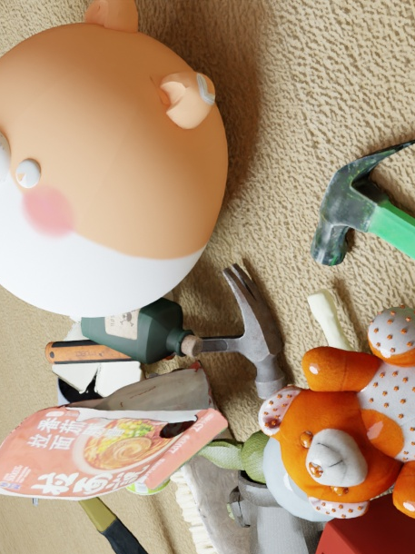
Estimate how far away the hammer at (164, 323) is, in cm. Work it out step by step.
Edges: (53, 366), (260, 291)
Real size across the line of sight ≈ 24.6 cm
Size in pixels = sqrt((260 - 53)^2 + (366 - 291)^2) = 220 px
Focal length ≈ 830 px
Distance = focal length * real size / size in pixels = 830 * 24.6 / 220 = 92.8 cm
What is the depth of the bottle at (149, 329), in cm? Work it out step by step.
Edges: (83, 336), (182, 310)
Real size across the line of sight ≈ 10.6 cm
Size in pixels = sqrt((182 - 83)^2 + (336 - 310)^2) = 102 px
Distance = focal length * real size / size in pixels = 830 * 10.6 / 102 = 86.3 cm
